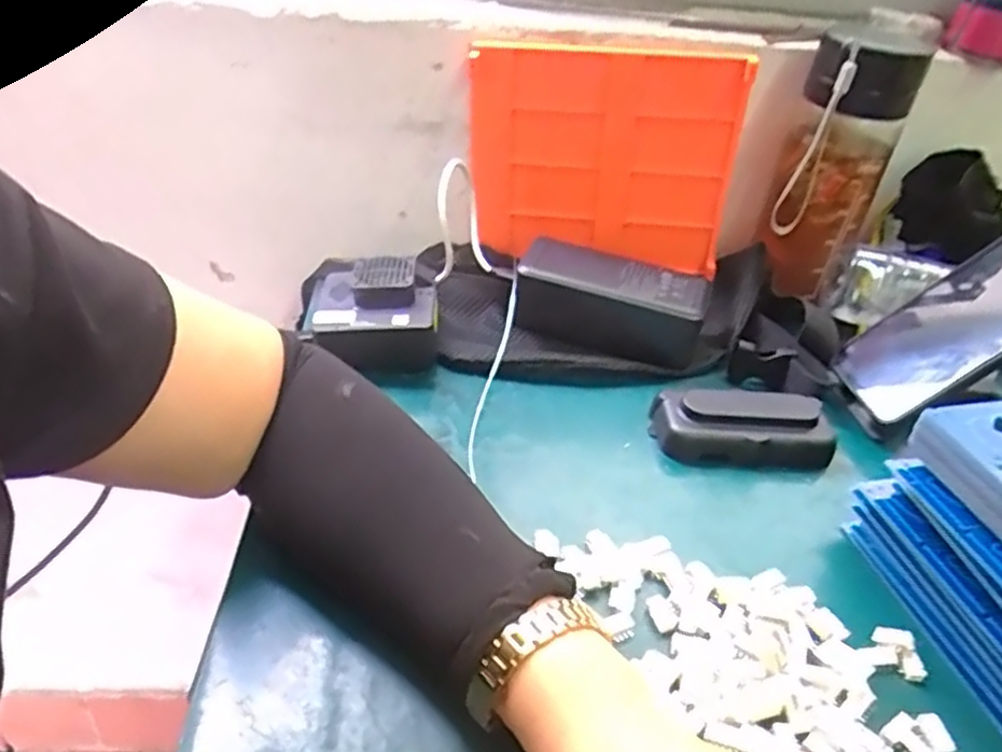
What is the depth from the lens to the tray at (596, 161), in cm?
53.3
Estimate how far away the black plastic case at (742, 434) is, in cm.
44.2
